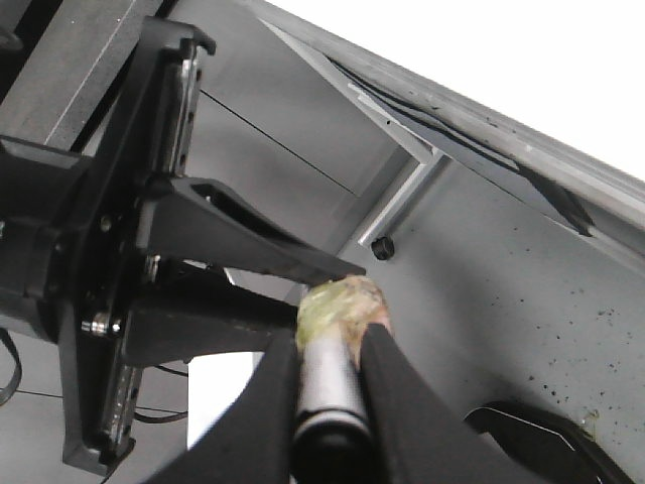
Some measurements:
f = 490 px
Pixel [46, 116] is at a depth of 910 millimeters.
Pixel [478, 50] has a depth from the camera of 263 millimeters.
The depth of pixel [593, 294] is 1005 millimeters.
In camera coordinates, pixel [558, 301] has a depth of 1046 millimeters.
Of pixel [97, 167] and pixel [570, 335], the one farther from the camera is pixel [570, 335].
